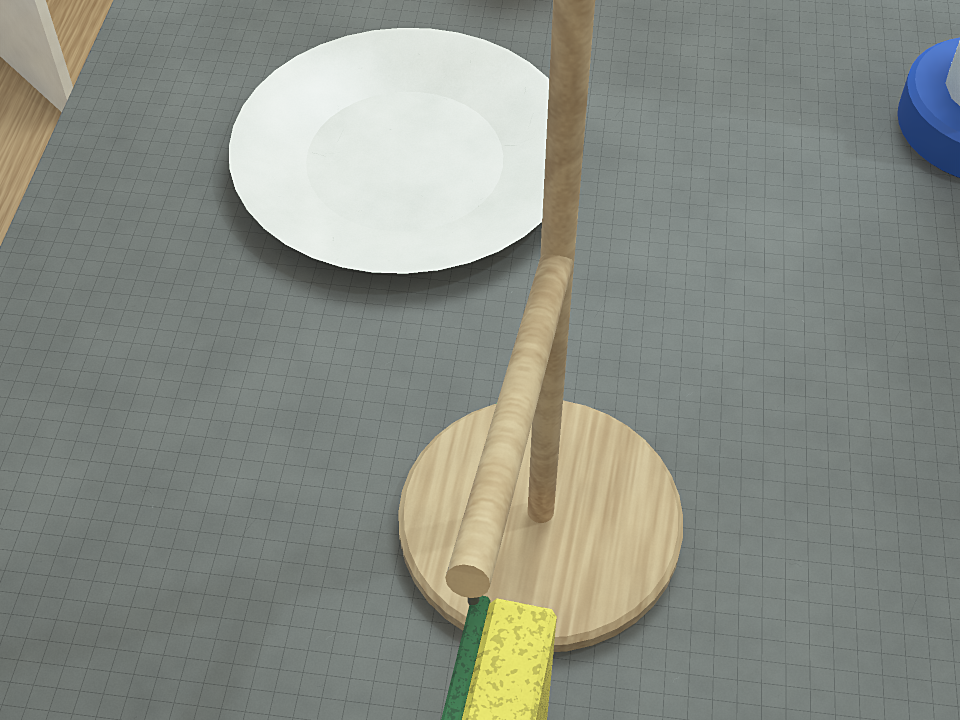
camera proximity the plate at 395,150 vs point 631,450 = point 631,450
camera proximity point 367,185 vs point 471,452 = point 471,452
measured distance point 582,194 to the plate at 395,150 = 5.0 inches
